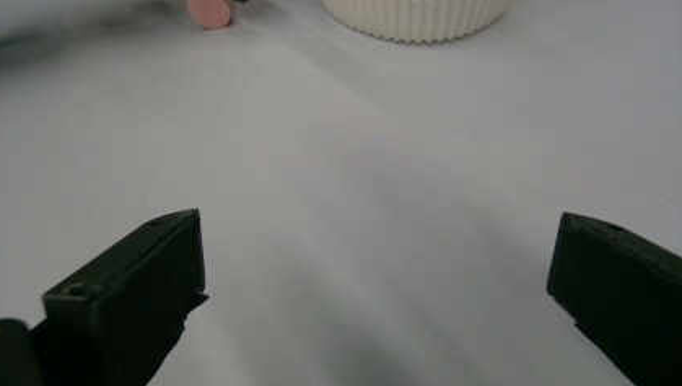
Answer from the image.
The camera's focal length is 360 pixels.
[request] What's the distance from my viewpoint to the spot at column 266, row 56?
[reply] 24.8 centimeters
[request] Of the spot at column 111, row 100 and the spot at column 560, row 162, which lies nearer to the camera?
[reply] the spot at column 560, row 162
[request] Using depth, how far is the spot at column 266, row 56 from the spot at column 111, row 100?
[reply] 11.0 centimeters
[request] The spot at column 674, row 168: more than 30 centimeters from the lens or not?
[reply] no
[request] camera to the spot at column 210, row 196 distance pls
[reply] 18.2 centimeters
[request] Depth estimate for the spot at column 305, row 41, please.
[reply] 25.2 centimeters
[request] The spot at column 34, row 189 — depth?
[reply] 20.1 centimeters
